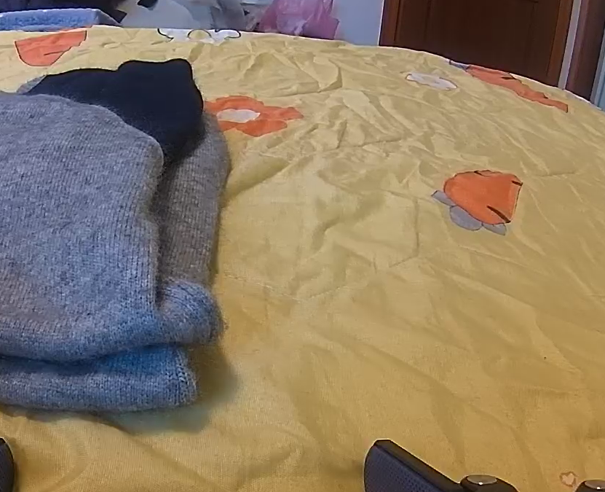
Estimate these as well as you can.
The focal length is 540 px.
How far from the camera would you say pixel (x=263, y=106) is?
428 mm

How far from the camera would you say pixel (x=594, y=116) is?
625 mm

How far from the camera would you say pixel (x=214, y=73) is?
506 mm

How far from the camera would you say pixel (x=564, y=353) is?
201 mm

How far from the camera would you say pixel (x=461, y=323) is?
210 mm

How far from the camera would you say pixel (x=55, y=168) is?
200 mm

